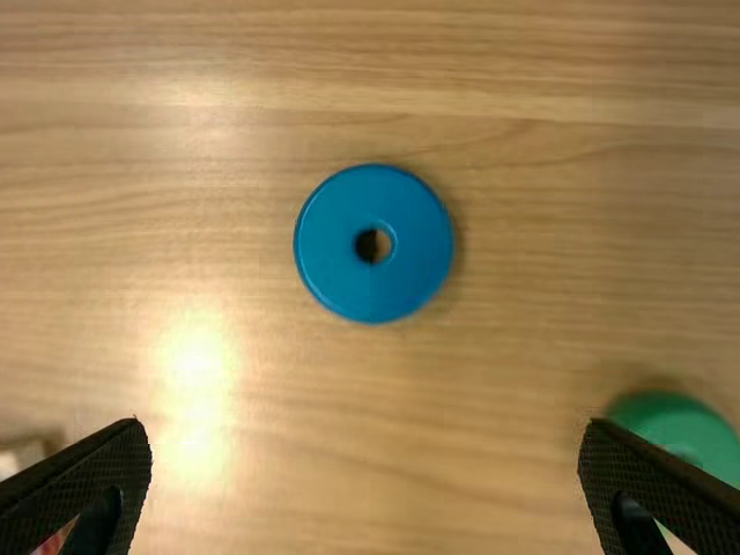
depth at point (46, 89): 214 mm
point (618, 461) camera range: 80 mm
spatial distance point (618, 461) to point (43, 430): 252 mm
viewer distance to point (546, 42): 198 mm
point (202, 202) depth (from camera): 211 mm
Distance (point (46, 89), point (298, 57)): 123 mm
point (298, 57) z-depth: 206 mm
